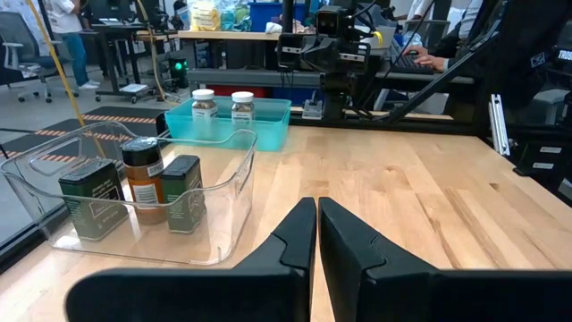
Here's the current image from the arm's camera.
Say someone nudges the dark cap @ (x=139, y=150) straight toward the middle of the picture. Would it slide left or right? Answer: right
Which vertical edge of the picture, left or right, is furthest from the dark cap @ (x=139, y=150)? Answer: right
